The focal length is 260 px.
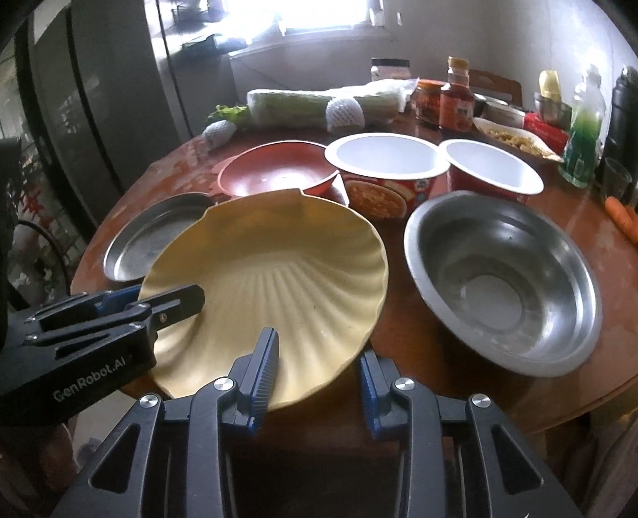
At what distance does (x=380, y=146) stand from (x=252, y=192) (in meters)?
0.148

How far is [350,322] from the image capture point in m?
0.118

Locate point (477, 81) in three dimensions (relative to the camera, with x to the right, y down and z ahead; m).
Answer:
(0.773, -0.880, 0.851)

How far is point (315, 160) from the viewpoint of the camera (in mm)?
293

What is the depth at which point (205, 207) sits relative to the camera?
24.9 centimetres

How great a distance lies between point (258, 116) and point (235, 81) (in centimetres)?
107.4

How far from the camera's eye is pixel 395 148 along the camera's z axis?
0.792 ft

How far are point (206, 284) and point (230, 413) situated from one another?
4.45 inches

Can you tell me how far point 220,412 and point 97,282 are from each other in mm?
265

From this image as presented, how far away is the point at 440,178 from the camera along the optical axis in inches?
10.46

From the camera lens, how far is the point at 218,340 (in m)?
0.136

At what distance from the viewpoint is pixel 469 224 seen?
0.542ft

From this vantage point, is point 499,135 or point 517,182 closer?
point 517,182

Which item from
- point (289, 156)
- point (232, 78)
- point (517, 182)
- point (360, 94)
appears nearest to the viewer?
point (517, 182)

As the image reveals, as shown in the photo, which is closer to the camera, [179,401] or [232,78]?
[179,401]

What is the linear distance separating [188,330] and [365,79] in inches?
56.86

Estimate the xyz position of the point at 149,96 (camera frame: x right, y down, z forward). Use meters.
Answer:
(-0.618, -0.607, 0.649)

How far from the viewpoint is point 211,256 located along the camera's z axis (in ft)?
0.560

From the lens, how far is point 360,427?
0.108m

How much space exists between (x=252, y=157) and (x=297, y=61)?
120.0 centimetres

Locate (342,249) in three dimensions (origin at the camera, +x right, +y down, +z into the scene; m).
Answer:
(0.014, -0.006, 0.153)

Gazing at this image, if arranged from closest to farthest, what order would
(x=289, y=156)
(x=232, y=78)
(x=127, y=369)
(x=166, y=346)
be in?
(x=127, y=369), (x=166, y=346), (x=289, y=156), (x=232, y=78)
